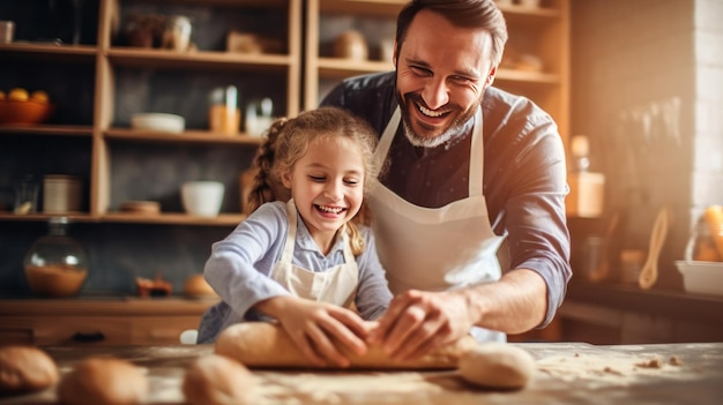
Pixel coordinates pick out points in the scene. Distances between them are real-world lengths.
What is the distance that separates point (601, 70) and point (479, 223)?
1.70 metres

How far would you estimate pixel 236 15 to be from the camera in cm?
305

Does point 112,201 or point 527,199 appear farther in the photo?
point 112,201

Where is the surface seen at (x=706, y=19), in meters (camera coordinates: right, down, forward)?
(1.24, -0.66, 2.21)

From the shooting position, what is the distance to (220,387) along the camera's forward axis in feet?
2.20

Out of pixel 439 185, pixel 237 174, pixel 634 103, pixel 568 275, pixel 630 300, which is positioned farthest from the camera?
pixel 237 174

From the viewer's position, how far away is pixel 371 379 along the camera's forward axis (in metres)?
0.83

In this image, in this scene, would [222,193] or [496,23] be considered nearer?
[496,23]

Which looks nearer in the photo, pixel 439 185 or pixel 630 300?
pixel 439 185

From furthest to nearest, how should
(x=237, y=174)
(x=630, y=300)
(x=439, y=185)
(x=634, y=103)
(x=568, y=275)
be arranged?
(x=237, y=174) > (x=634, y=103) > (x=630, y=300) > (x=439, y=185) > (x=568, y=275)

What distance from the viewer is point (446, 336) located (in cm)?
89

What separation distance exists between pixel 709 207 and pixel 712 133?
28 centimetres

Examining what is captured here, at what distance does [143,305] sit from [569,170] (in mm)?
1931

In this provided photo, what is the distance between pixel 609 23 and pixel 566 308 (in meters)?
1.30

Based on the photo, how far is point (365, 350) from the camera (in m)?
0.86

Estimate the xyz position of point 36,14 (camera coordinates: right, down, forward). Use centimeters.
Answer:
(-153, -88, 289)

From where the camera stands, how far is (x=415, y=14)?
1.38 m

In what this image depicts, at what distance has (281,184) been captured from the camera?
4.59 feet

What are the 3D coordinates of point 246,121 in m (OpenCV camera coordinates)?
(-0.54, -0.38, 2.87)

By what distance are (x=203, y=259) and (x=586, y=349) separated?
7.35 ft

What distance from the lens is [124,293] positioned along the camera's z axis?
110 inches

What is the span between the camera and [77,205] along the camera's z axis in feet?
9.06

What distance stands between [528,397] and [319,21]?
266 cm
